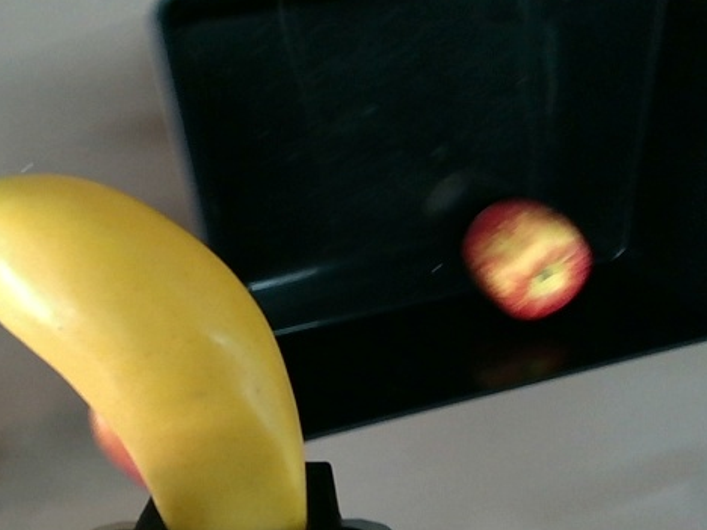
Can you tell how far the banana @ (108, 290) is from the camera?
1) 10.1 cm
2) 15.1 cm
1) 10.1 cm
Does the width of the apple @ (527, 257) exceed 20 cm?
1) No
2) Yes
1) No
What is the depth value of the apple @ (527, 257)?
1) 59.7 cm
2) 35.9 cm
2) 35.9 cm
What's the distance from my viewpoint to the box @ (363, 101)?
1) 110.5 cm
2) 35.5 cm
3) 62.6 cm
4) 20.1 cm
2) 35.5 cm
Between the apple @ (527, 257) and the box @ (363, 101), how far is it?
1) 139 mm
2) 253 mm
1) 139 mm
